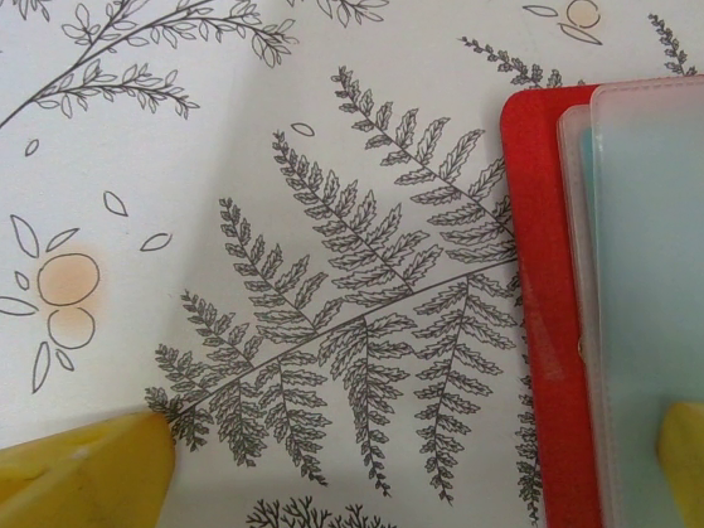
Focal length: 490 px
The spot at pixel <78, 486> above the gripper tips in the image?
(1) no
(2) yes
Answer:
1
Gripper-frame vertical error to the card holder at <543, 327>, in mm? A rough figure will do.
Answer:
up: 15 mm
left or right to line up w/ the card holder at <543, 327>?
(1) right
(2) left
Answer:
1
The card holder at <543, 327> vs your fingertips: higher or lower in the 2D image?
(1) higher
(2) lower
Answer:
1
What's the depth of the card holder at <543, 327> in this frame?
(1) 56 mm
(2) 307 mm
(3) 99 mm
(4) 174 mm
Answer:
3
